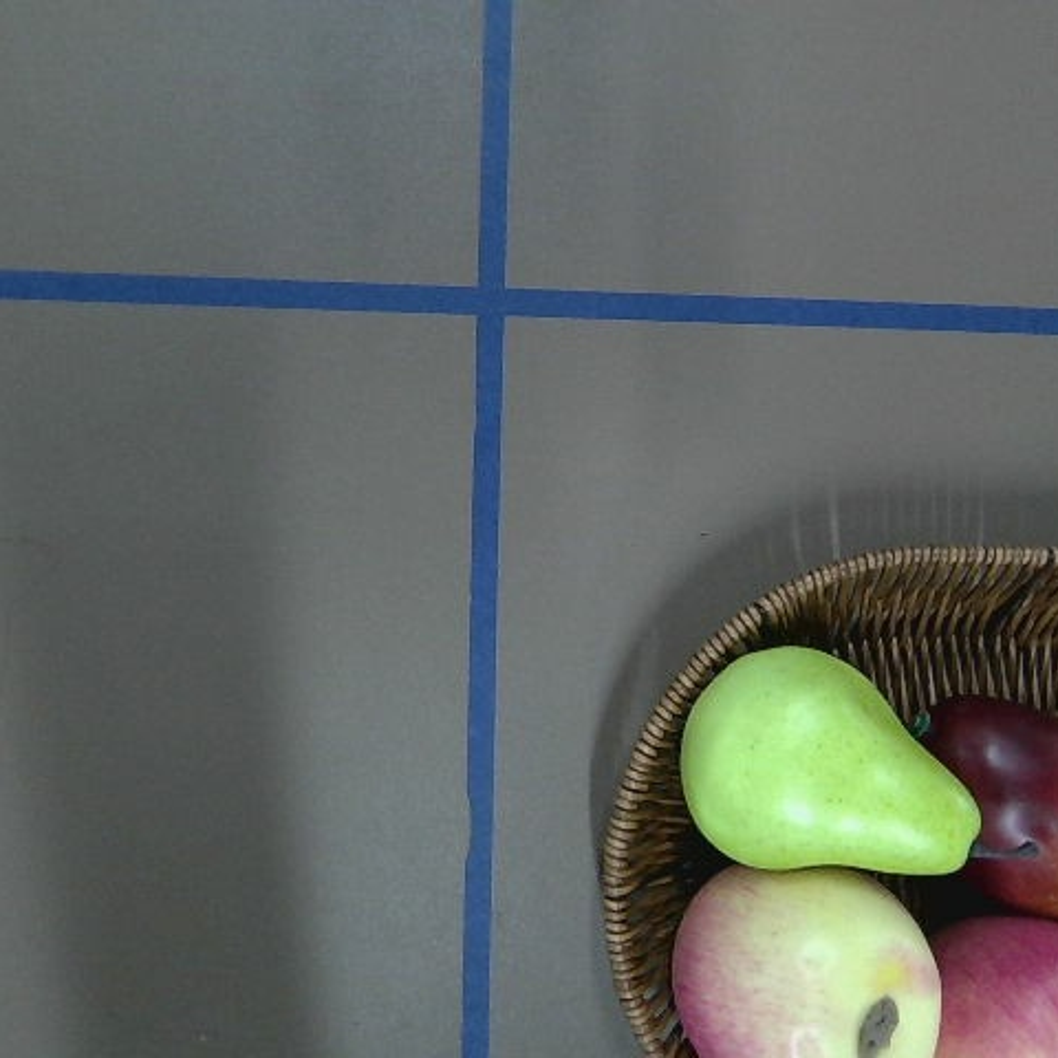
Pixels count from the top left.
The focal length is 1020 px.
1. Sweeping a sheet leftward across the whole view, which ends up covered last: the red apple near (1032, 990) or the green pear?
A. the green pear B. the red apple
A
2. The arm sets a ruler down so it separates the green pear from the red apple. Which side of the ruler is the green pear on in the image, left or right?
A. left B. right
A
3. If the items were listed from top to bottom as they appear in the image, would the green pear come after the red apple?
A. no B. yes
A
